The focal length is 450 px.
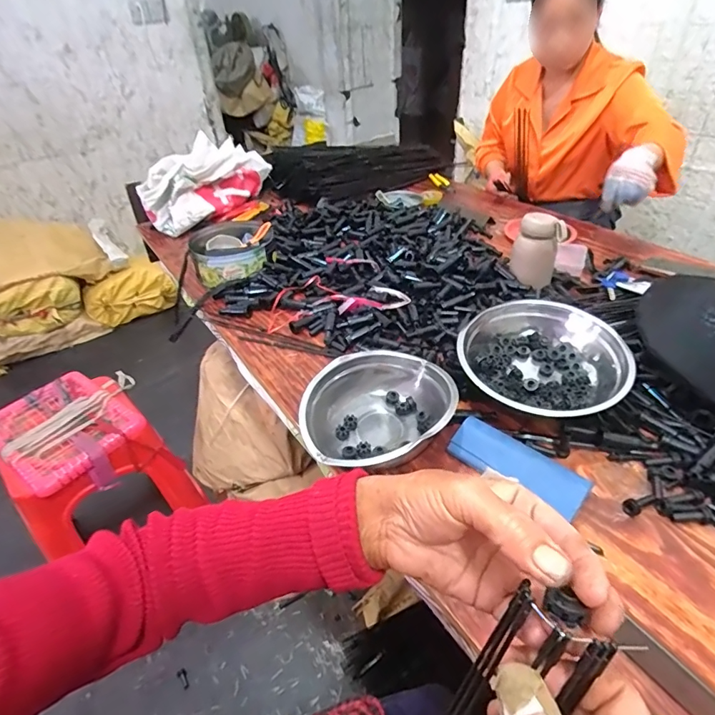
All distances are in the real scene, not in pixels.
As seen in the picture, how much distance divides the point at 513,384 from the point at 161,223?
1003 mm

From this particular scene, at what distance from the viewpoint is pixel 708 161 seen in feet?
5.138

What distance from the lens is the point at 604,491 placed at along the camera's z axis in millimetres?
531

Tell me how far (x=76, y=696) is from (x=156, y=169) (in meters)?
1.284

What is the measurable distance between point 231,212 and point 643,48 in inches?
60.73

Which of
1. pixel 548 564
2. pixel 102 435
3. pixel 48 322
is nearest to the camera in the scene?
pixel 548 564

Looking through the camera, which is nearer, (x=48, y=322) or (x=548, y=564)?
(x=548, y=564)

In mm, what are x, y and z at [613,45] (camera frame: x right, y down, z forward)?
(924, -1129, 1627)

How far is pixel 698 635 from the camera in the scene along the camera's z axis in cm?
41.0

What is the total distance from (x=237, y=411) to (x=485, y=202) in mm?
915

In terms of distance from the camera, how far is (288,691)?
1.028m

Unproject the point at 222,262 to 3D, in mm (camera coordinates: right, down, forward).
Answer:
(-285, -202, 951)

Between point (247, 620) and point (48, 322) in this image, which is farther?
point (48, 322)

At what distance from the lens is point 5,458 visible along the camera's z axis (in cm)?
95.3

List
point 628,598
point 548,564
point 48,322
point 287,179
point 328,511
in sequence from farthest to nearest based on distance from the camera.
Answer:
point 48,322, point 287,179, point 628,598, point 328,511, point 548,564

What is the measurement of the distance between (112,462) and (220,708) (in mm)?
602

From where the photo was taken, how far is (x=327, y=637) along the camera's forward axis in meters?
1.108

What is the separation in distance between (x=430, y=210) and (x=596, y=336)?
2.238 ft

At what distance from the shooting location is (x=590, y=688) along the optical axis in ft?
0.702

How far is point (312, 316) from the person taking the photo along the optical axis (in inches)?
33.21

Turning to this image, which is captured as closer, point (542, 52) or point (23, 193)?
point (542, 52)

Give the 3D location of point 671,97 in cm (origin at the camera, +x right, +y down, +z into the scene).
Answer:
(111.2, -92.2, 159.6)

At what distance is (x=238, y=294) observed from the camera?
0.921 m
